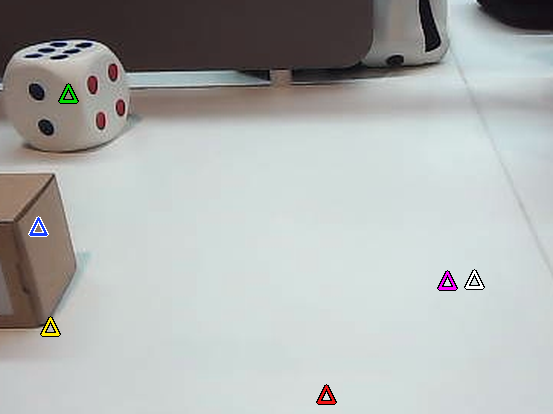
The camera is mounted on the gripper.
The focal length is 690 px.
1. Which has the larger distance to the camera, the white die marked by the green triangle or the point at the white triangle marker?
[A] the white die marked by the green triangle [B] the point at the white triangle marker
A
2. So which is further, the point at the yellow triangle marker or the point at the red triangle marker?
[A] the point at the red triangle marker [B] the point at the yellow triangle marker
B
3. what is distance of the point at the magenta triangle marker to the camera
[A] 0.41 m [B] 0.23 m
A
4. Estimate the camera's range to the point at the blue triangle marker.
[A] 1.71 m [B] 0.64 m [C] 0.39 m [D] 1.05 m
C
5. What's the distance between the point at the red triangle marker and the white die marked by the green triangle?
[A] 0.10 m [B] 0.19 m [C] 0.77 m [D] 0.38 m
D
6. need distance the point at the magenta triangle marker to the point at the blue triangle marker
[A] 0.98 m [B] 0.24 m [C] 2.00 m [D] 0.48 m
B
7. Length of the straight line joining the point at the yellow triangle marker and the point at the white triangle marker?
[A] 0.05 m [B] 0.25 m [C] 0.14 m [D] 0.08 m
B
